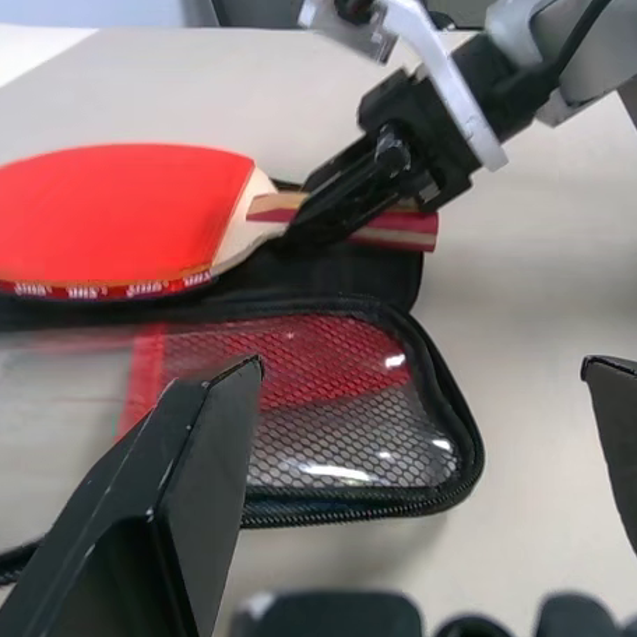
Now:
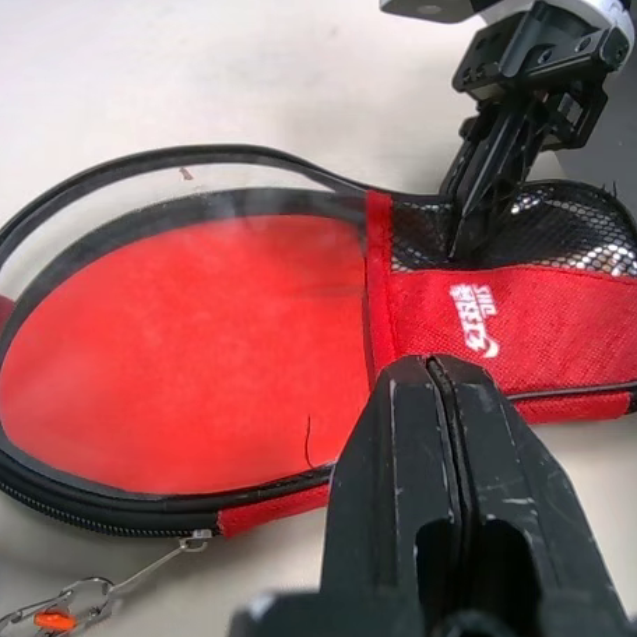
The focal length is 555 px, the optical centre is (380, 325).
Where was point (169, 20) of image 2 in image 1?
[312, 93]
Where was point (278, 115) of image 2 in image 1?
hidden
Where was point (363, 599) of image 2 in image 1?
on the gripper
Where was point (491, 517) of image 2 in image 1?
on the gripper
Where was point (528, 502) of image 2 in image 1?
on the gripper
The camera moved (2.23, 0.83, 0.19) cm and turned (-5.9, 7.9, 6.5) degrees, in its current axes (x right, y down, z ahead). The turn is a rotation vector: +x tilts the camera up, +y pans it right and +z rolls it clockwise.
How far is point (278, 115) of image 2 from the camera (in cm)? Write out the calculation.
Match in image 1: hidden, so can't triangulate
Depth ≈ 35.1 cm
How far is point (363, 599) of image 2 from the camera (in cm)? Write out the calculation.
Match in image 1: it moves with the camera, so can't triangulate
Depth ≈ 4.9 cm
